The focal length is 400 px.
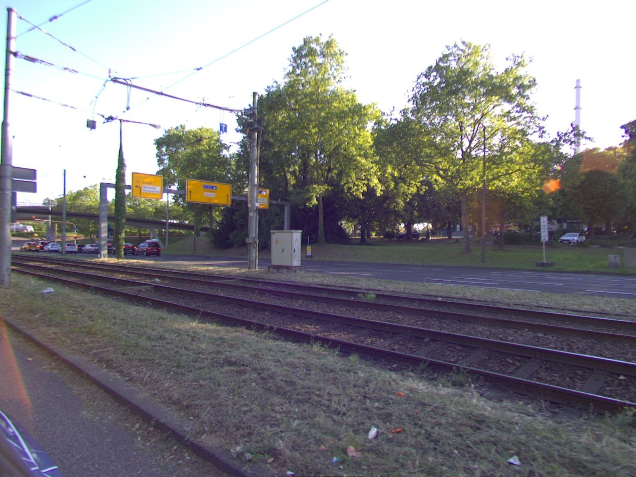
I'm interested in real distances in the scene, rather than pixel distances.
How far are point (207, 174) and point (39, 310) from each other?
43.5 meters

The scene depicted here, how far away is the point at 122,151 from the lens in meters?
29.1

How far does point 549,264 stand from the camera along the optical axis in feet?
80.2

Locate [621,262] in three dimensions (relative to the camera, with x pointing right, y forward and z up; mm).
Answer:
(17738, 22540, -1339)

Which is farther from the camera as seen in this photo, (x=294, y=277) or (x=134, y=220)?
(x=134, y=220)

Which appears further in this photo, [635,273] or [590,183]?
[590,183]

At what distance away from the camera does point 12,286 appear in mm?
12178

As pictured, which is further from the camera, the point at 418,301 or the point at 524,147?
the point at 524,147

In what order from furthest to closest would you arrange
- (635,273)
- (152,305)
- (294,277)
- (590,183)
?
(590,183), (635,273), (294,277), (152,305)

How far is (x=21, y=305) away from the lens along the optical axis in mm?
8218

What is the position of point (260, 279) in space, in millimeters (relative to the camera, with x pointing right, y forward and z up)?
(-2289, 15912, -1581)

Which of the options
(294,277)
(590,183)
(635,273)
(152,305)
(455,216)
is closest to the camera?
(152,305)

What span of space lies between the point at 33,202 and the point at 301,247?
65194 millimetres

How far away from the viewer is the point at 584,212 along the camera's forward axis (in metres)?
55.7

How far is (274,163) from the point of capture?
4558 cm

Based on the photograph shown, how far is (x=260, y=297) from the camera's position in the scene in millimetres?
11377

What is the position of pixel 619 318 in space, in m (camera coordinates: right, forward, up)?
(5.97, 7.66, -1.53)

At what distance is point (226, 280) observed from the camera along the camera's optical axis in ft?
53.2

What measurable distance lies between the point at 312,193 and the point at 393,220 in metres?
10.0

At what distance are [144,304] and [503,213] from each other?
35.6 metres

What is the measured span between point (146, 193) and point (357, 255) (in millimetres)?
19151

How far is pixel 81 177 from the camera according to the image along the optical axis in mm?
26895

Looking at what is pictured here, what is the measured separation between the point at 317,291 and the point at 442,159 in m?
22.5
